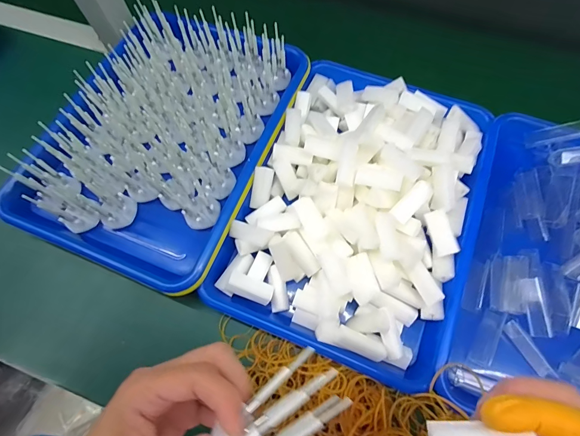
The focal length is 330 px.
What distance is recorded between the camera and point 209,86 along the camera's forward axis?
405 millimetres

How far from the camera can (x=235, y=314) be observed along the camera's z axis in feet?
1.115

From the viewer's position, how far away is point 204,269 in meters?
0.326

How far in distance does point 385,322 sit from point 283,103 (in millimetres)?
265

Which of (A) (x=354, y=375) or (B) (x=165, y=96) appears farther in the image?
(B) (x=165, y=96)

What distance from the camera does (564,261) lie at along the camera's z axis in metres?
0.336

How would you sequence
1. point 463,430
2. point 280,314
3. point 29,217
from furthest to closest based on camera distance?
point 29,217 > point 280,314 > point 463,430

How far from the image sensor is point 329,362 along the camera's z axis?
306 millimetres

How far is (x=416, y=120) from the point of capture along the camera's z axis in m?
0.377

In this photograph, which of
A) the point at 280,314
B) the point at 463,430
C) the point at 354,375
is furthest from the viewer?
the point at 280,314

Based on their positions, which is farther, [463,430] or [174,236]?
[174,236]

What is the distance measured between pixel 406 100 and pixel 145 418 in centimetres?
39.1

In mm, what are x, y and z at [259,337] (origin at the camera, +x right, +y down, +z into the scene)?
(-31, 120, 338)

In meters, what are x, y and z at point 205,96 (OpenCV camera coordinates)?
(-0.101, -0.146, 0.401)

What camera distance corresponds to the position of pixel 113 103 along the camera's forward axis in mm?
390

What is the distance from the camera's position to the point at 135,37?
39.6 centimetres

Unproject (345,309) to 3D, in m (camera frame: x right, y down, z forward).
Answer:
(0.056, 0.091, 0.332)

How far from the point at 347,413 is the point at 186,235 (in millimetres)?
231

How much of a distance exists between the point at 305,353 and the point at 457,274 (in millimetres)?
196

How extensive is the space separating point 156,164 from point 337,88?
233 millimetres

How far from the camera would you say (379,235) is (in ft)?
1.047

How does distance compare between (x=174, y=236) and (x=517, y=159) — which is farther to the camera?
(x=517, y=159)

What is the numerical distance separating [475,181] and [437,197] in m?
0.057
